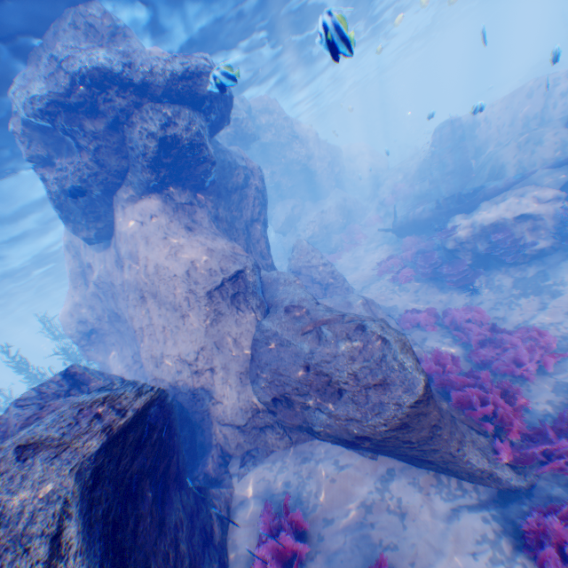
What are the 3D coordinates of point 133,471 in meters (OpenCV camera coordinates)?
(-2.02, 2.52, 3.82)

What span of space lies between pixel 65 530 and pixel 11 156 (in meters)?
13.5

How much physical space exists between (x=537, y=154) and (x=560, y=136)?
90 cm

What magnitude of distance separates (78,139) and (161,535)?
9064 millimetres

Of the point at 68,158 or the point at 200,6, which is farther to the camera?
the point at 200,6

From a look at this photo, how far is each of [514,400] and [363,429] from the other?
3.48 m

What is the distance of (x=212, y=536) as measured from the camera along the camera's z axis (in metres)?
5.07

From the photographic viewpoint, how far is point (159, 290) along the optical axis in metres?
7.83

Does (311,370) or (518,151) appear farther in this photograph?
(518,151)

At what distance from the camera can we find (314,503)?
5457 millimetres

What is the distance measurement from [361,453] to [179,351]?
5.02 metres

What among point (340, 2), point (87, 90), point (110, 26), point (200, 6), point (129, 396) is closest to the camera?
point (129, 396)

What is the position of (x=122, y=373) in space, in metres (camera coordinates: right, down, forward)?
(-6.61, 3.64, 11.59)

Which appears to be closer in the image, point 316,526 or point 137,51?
point 316,526

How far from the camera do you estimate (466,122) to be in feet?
60.9

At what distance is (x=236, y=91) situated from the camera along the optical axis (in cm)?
1795

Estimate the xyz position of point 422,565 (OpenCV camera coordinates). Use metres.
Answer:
(1.99, 4.05, 4.08)

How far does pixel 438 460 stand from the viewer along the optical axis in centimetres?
521

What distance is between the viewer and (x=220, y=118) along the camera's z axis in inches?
354

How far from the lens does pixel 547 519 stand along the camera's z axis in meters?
3.92

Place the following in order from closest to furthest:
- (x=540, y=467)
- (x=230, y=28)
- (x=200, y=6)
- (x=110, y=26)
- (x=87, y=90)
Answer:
(x=540, y=467), (x=87, y=90), (x=110, y=26), (x=200, y=6), (x=230, y=28)

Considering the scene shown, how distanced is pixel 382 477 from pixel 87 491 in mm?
5155

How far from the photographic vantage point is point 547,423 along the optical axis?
18.3 ft
